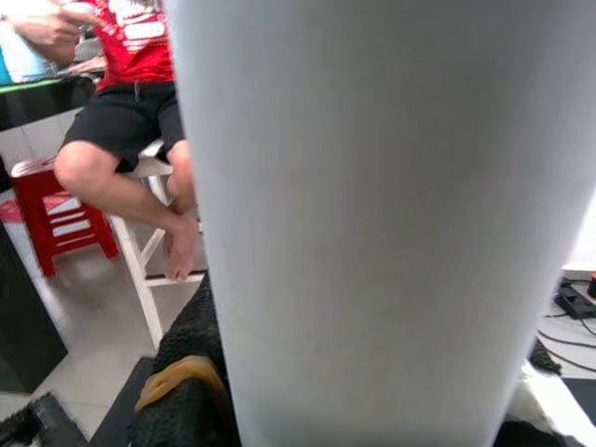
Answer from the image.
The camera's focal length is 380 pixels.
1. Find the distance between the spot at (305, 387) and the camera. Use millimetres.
61
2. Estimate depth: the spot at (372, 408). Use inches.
2.4
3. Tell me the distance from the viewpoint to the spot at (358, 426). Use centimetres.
6.3
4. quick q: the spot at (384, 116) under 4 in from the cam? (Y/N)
Y
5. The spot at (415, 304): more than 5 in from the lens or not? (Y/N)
N
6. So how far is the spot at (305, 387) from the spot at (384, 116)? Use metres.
0.044
